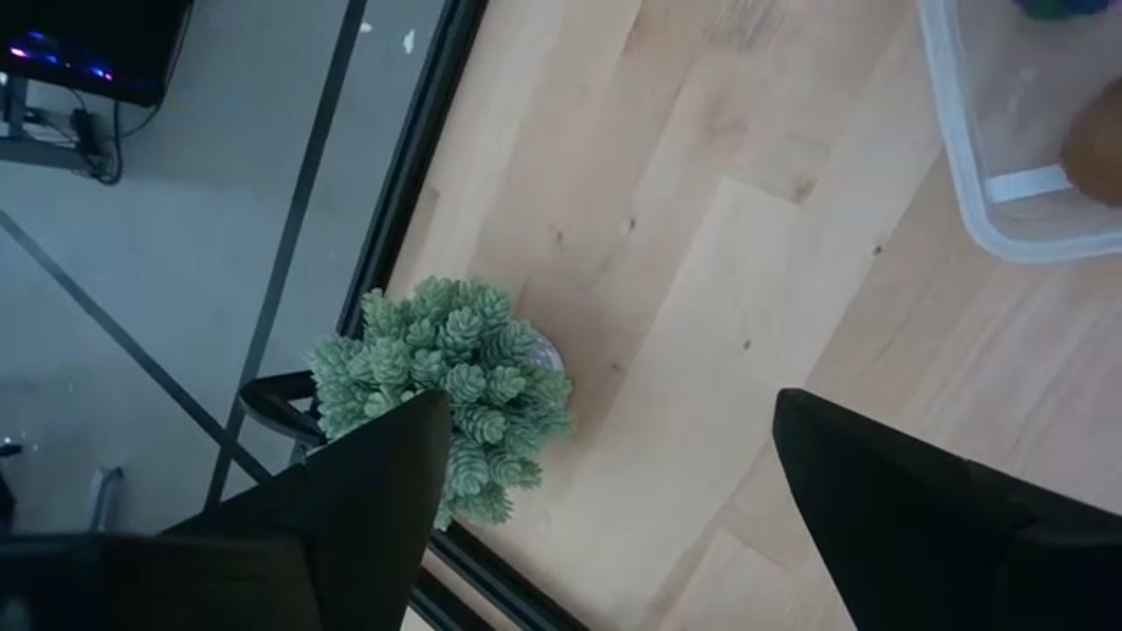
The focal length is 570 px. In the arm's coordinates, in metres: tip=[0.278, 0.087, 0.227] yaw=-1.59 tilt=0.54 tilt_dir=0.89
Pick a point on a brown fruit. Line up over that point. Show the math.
Brown fruit: at (1093, 146)
Spot straight below the gripper: (762, 342)
Offset right in the picture ≈ 0.129 m
Offset up in the picture ≈ 0.085 m
Picture right, in the arm's axes = (cos(yaw), sin(yaw)) = (cos(-1.59), sin(-1.59)) = (-0.019, -1.000)
Picture up, in the arm's axes = (-sin(yaw), cos(yaw)) = (1.000, -0.019)
Move = offset right * picture right + offset up * picture up = 0.129 * (-0.019, -1.000) + 0.085 * (1.000, -0.019) = (0.083, -0.131) m
Target = tip + move = (0.278, 0.087) + (0.083, -0.131) = (0.361, -0.044) m
Distance to move = sqrt(0.083^2 + (-0.131)^2) = 0.155 m
Already lined up (within 0.02 m)? 0.155 >= 0.02, so no
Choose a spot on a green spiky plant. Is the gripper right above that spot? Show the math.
Green spiky plant: at (446, 342)
Spot straight below the gripper: (762, 342)
Offset right in the picture ≈ -0.144 m
Offset up in the picture ≈ 0.002 m
Picture right, in the arm's axes = (cos(yaw), sin(yaw)) = (cos(-1.59), sin(-1.59)) = (-0.019, -1.000)
Picture up, in the arm's axes = (-sin(yaw), cos(yaw)) = (1.000, -0.019)
Move = offset right * picture right + offset up * picture up = -0.144 * (-0.019, -1.000) + 0.002 * (1.000, -0.019) = (0.005, 0.144) m
Target = tip + move = (0.278, 0.087) + (0.005, 0.144) = (0.283, 0.231) m
Distance to move = sqrt(0.005^2 + 0.144^2) = 0.144 m
Lined up (within 0.02 m)? 0.144 >= 0.02, so no
